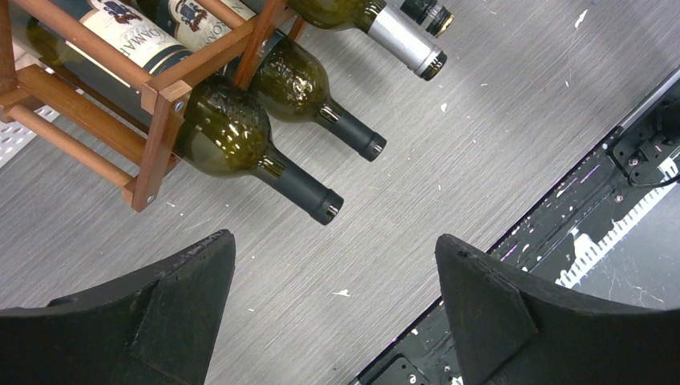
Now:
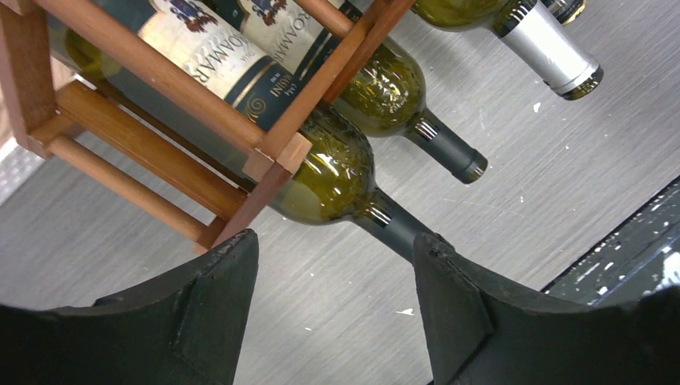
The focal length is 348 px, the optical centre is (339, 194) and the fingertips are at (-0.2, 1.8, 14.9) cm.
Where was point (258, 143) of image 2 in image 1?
[147, 81]
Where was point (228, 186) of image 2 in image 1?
[144, 140]
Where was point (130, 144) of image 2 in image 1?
[74, 111]
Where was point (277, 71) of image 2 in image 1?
[186, 54]
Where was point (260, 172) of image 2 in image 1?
[151, 104]
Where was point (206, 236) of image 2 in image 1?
[131, 182]
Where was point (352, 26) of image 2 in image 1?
[244, 22]
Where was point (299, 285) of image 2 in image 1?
[242, 267]
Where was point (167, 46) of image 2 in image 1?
[100, 31]
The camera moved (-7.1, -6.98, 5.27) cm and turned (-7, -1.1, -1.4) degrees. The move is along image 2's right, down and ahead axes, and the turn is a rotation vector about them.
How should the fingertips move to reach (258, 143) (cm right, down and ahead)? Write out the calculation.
Match in image 1: (147, 81)
Lens distortion: small
With the camera's turn undone = (147, 81) rotated by (7, 1.1, 1.4) degrees = (150, 28)
Shift in y = 28 − 143 = -115 px
Pixels from centre = 28 − 194 = -166 px
Depth = (focal length × move down − pixels from centre × move ahead) ÷ shift = (348 × (-6.98) − (-166) × 5.27) ÷ (-115) = (-2429.04 − (-874.82)) ÷ (-115) = -1554.22 ÷ (-115) = 13.5 cm
Right of the camera = (x − centre x) × depth ÷ focal length = (258 − 339) × 13.5 ÷ 348 = -3.1 cm
Down from the camera = (y − centre y) × depth ÷ focal length = (143 − 194) × 13.5 ÷ 348 = -2.0 cm
Offset = (right, down, depth) − fingertips = (-3.1, -2.0, 13.5) − (-0.2, 1.8, 14.9) = (-2.9, -3.8, -1.4) cm
Between the fingers? no
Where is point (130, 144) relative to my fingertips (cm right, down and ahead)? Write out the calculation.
Match in image 1: (74, 111)
Lens distortion: small
With the camera's turn undone = (74, 111) rotated by (7, 1.1, 1.4) degrees = (77, 59)
Shift in y = 59 − 144 = -85 px
Pixels from centre = 59 − 194 = -135 px
Depth = (focal length × move down − pixels from centre × move ahead) ÷ shift = (348 × (-6.98) − (-135) × 5.27) ÷ (-85) = (-2429.04 − (-711.45)) ÷ (-85) = -1717.59 ÷ (-85) = 20.2 cm
Right of the camera ≈ -12.3 cm
Down from the camera ≈ -2.9 cm
Offset = (right, down, depth) − fingertips = (-12.3, -2.9, 20.2) − (-0.2, 1.8, 14.9) = (-12.1, -4.7, 5.3) cm
Between the fingers? no
